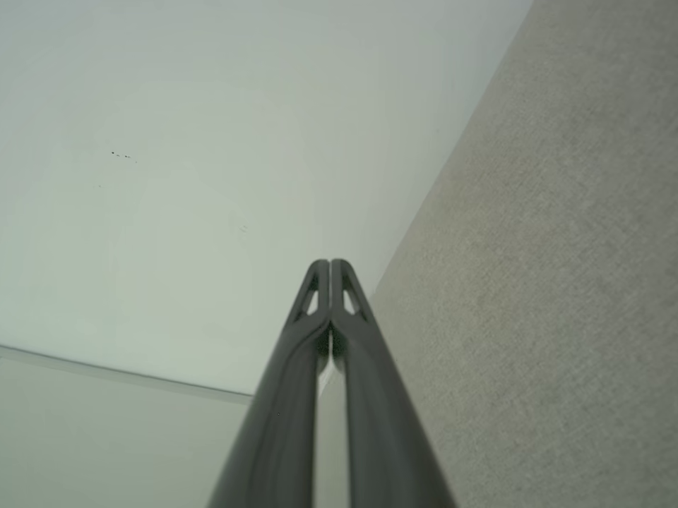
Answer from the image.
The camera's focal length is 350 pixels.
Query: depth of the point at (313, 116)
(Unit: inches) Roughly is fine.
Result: 23 in, roughly.
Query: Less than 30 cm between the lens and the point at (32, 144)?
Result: no
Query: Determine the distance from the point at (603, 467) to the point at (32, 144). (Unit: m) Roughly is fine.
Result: It comes to 0.89 m.
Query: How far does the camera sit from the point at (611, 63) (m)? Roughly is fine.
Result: Roughly 0.20 m from the viewpoint.
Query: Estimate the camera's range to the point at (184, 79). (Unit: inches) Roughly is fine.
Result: 22 in from the camera.
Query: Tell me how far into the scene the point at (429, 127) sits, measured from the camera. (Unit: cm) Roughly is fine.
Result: It's roughly 59 cm from the lens.
